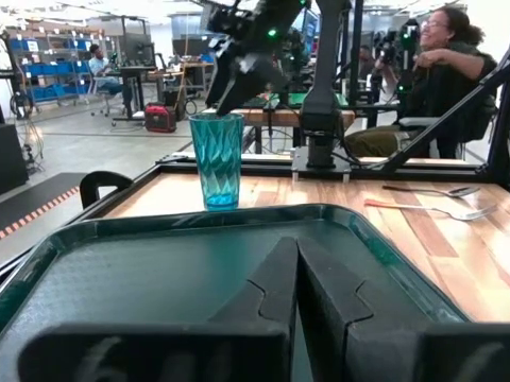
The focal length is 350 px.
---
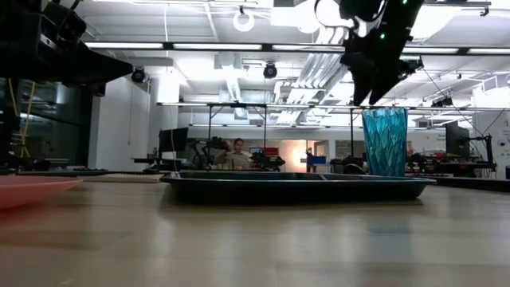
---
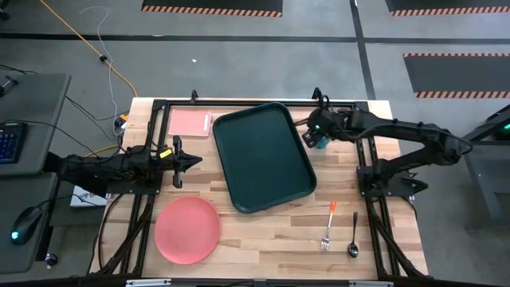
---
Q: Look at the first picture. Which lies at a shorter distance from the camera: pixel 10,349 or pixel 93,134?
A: pixel 10,349
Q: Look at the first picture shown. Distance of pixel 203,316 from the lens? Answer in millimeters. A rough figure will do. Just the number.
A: 338
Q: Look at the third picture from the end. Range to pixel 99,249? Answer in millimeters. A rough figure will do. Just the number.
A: 467
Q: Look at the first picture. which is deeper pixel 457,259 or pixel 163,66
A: pixel 163,66
